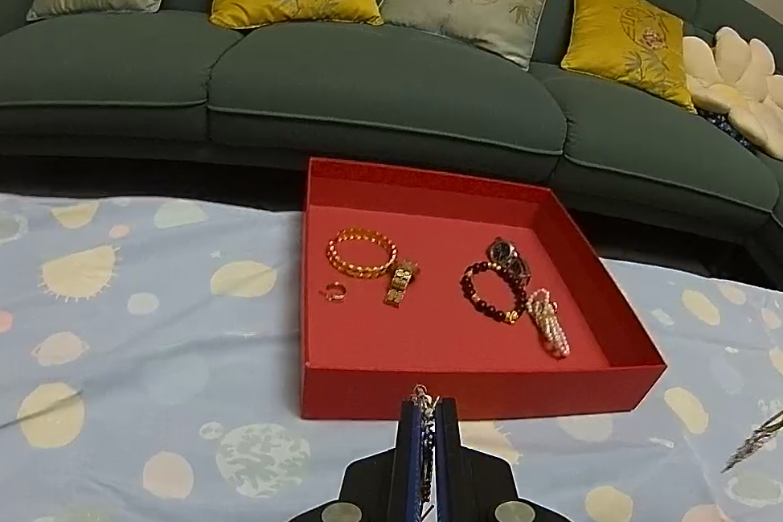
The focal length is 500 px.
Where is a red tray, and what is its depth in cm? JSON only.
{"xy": [368, 351], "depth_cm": 33.5}
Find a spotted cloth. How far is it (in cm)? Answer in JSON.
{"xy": [68, 394], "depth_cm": 23.9}
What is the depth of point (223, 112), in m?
0.815
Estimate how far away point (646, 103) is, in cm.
112.9
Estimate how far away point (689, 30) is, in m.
1.397
